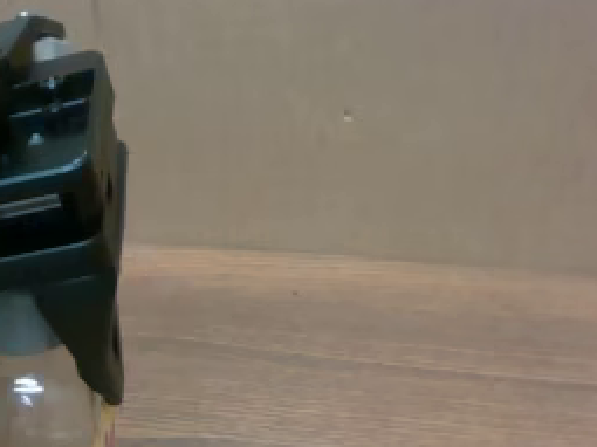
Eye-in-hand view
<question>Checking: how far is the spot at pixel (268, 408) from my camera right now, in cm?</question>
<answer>43.5 centimeters</answer>
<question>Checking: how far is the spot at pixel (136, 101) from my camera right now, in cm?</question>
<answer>60.3 centimeters</answer>
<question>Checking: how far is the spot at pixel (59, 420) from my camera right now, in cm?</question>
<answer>20.9 centimeters</answer>
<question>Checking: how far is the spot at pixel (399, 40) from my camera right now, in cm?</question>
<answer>58.2 centimeters</answer>
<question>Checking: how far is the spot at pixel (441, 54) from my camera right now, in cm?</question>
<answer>58.5 centimeters</answer>
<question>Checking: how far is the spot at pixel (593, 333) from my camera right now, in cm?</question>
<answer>55.0 centimeters</answer>
